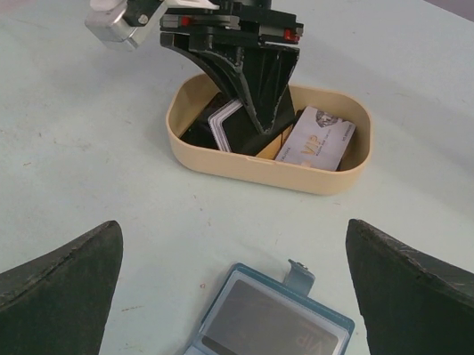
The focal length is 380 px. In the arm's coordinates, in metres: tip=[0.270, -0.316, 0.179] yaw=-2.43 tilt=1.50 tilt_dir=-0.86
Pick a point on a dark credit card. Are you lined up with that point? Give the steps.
Dark credit card: pixel (260, 334)
Spot straight below the gripper: (228, 333)
Gap right in the picture ≈ 0.024 m
Gap up in the picture ≈ -0.002 m
Picture right, in the arm's axes = (cos(yaw), sin(yaw)) = (cos(-2.43), sin(-2.43)) = (-0.757, -0.653)
Picture up, in the arm's axes = (-sin(yaw), cos(yaw)) = (0.653, -0.757)
Move = gap right × picture right + gap up × picture up = 0.024 × (-0.757, -0.653) + (-0.002) × (0.653, -0.757) = (-0.019, -0.014) m
New position = tip + move = (0.270, -0.316) + (-0.019, -0.014) = (0.251, -0.330) m
Distance to move = √((-0.019)² + (-0.014)²) = 0.024 m
Lined up (within 0.02 m)? 0.024 ≥ 0.02, so no
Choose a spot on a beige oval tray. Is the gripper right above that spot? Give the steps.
Beige oval tray: pixel (250, 168)
Spot straight below the gripper: (228, 333)
Gap right in the picture ≈ 0.018 m
Gap up in the picture ≈ 0.135 m
Picture right, in the arm's axes = (cos(yaw), sin(yaw)) = (cos(-2.43), sin(-2.43)) = (-0.757, -0.653)
Picture up, in the arm's axes = (-sin(yaw), cos(yaw)) = (0.653, -0.757)
Move = gap right × picture right + gap up × picture up = 0.018 × (-0.757, -0.653) + 0.135 × (0.653, -0.757) = (0.075, -0.114) m
New position = tip + move = (0.270, -0.316) + (0.075, -0.114) = (0.345, -0.430) m
Distance to move = √(0.075² + (-0.114)²) = 0.136 m
Lined up (within 0.02 m)? 0.136 ≥ 0.02, so no
